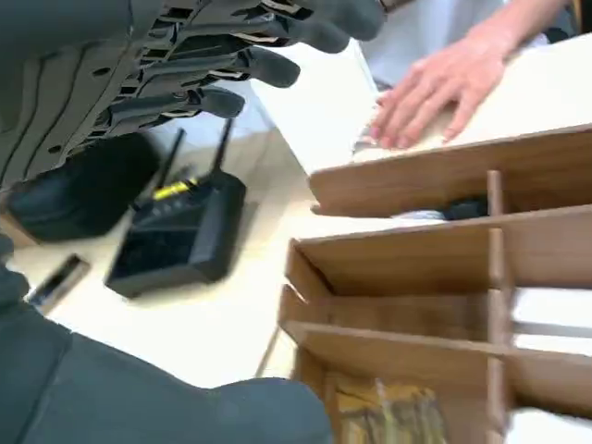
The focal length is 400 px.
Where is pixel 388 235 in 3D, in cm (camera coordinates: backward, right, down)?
(-18.5, 4.2, 0.6)

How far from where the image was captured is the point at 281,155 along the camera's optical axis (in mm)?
567

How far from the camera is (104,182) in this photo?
2.195 feet

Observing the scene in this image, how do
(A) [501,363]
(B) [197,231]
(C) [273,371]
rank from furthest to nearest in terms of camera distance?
1. (B) [197,231]
2. (C) [273,371]
3. (A) [501,363]

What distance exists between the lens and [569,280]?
17.0cm

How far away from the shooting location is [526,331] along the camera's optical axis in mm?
163

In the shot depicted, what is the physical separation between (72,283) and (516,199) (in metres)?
0.63

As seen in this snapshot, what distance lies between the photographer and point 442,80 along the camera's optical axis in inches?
16.41

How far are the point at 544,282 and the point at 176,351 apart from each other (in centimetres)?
32.3

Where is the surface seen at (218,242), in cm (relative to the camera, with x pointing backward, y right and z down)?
(-41.7, -8.0, 2.2)

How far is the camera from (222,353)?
35.4cm

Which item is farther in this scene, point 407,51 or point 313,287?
point 407,51

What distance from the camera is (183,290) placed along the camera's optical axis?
454 mm

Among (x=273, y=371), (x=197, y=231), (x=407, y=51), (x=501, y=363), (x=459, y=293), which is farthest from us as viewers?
(x=407, y=51)

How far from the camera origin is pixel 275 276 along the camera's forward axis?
1.291 ft

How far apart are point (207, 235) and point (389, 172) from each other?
0.27 metres

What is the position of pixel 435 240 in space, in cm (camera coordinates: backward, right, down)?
(-17.9, 6.1, 0.8)

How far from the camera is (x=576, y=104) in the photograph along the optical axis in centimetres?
36.0

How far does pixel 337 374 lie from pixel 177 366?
0.20 metres

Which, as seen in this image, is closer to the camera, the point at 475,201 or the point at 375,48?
the point at 475,201

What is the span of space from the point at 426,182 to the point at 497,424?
0.10m

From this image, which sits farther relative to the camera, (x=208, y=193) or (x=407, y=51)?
(x=407, y=51)

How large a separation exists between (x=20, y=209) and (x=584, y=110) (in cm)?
83.9
